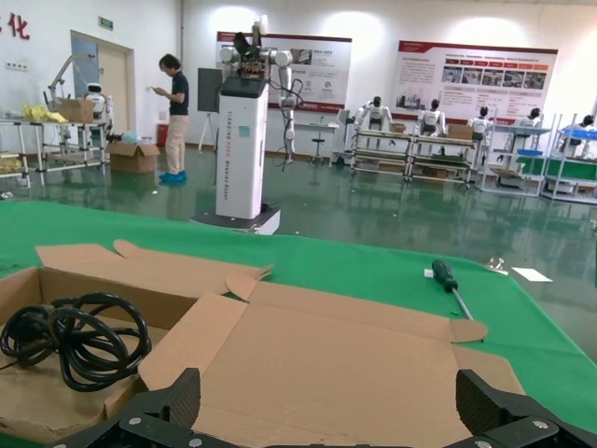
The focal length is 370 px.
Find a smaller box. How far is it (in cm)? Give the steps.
Position in the image: (459, 131)
Edges: (448, 130), (472, 133)
Apparent size = √((472 − 448)² + (133 − 130)²) = 24 px
Physical size ≈ 37.5 cm
Depth = focal length × physical size ÷ apparent size = 370 × 37.5 ÷ 24 = 578.1 cm
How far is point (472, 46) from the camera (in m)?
5.938
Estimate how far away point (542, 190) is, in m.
5.660
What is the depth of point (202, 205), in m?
4.034
